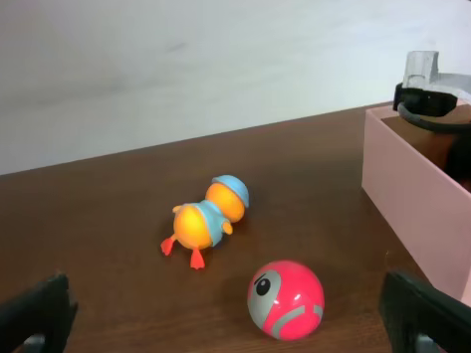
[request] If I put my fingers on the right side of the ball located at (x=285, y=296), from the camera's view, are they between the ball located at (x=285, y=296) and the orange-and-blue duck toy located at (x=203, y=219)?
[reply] No.
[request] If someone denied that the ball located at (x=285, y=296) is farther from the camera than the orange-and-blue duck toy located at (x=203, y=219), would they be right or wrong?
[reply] Right.
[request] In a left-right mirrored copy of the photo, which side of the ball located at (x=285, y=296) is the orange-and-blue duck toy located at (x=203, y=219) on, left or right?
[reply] Right.
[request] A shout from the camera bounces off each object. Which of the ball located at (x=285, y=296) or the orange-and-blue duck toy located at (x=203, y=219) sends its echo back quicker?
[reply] The ball.
